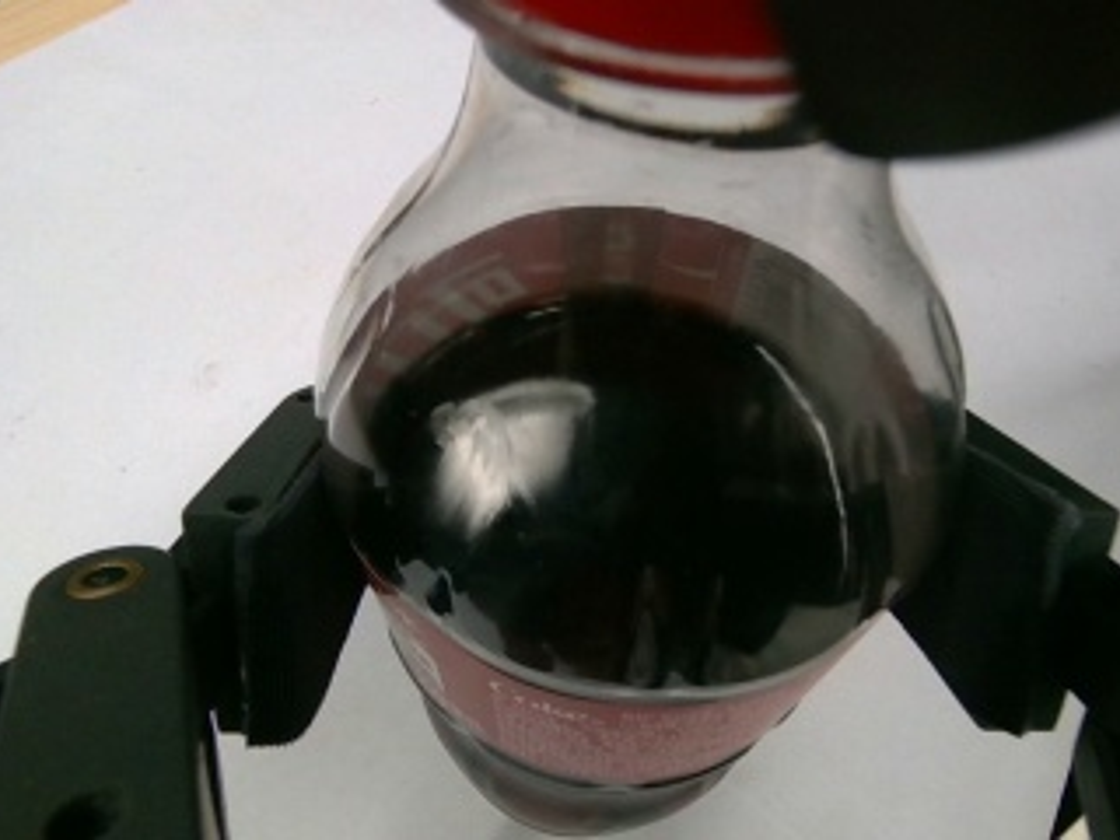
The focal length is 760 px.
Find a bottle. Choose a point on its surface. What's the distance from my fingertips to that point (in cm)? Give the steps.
Where the fingertips would meet: pixel (624, 433), depth ≈ 11.2 cm
Bottle: pixel (642, 379), depth ≈ 6.6 cm
Forward = object depth - fingertip depth = 6.6 - 11.2 = -4.6 cm
Right of the fingertips ≈ -0.3 cm
Down from the fingertips ≈ -0.5 cm
Straight-line distance = √(forward² + right² + down²) = √((-4.6)² + (-0.3)² + (-0.5)²) = 4.6 cm
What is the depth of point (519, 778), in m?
0.103
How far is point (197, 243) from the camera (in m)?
0.295
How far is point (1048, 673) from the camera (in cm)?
7.7
